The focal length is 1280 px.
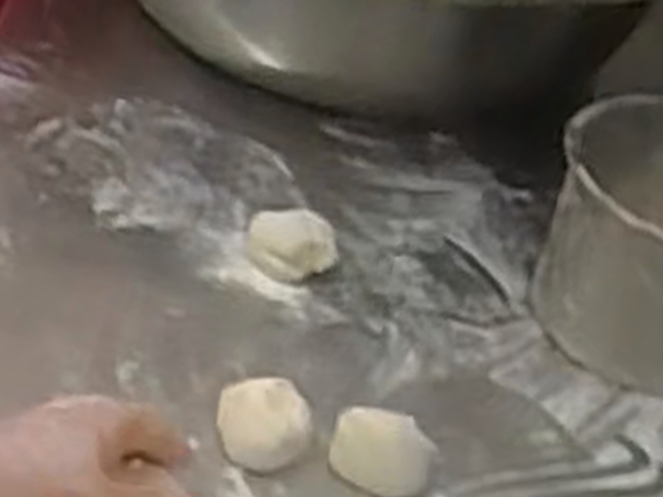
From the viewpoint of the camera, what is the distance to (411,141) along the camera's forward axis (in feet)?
2.984

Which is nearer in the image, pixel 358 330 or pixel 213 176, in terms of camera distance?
pixel 358 330

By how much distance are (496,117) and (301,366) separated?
0.380 metres

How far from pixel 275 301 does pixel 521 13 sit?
0.946 feet

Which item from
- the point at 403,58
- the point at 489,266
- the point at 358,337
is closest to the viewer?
the point at 358,337

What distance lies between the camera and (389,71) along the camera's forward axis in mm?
933

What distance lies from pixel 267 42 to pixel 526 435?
1.169 feet

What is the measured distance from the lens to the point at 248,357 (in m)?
0.697

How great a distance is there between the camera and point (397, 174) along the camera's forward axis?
2.824ft

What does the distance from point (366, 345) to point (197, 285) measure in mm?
107

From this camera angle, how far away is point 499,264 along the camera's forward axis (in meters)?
0.811

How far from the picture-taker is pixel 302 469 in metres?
0.642

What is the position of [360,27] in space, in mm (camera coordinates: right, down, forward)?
(18, -146, 874)

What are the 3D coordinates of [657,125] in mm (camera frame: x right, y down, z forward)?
(187, -71, 785)

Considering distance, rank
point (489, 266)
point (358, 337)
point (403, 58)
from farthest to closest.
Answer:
point (403, 58)
point (489, 266)
point (358, 337)

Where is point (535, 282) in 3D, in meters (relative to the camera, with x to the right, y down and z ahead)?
(0.120, 0.021, 0.785)

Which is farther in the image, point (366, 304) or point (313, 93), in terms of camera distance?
point (313, 93)

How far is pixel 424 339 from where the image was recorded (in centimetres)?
73.9

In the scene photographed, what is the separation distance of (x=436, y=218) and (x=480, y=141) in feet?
0.724

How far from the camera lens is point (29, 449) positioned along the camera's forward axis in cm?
47.4

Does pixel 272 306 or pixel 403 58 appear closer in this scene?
pixel 272 306

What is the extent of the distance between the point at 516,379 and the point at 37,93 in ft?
1.287

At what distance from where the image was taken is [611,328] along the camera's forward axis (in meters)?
0.745
